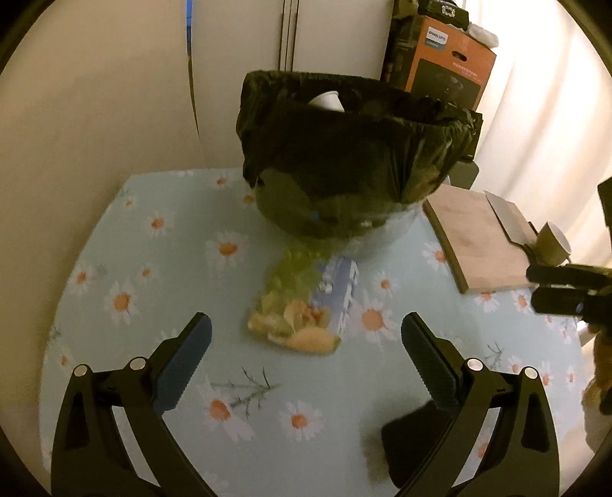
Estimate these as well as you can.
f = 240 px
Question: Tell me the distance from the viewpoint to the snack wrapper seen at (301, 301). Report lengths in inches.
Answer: about 9 inches

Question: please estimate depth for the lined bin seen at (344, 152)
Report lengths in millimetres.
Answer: about 161 millimetres

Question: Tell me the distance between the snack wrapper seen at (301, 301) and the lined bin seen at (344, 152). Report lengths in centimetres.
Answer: about 14 centimetres

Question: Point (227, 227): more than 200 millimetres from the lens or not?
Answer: yep

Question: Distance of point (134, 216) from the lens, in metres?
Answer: about 0.31 metres

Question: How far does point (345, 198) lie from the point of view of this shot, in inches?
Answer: about 8 inches

